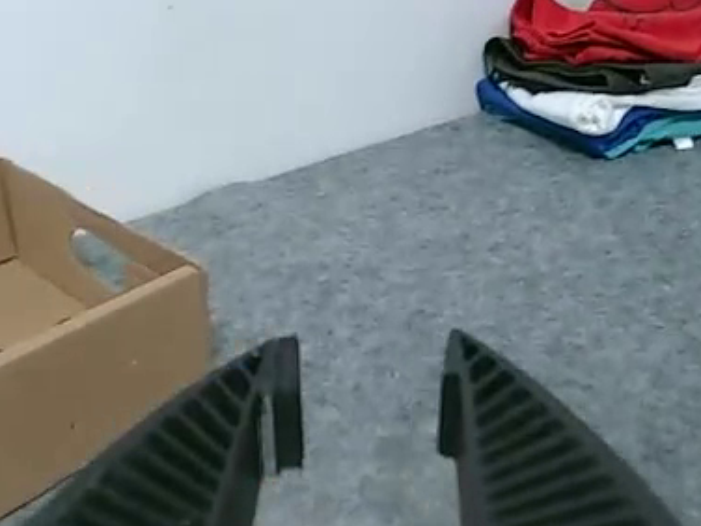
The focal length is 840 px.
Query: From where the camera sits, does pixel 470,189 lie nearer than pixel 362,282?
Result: No
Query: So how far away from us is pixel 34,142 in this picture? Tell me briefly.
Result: Estimated at 49.8 cm.
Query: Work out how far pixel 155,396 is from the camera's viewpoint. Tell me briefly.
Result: 36.7 cm from the camera.
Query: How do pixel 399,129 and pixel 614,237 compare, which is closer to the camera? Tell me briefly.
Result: Pixel 614,237 is closer to the camera.
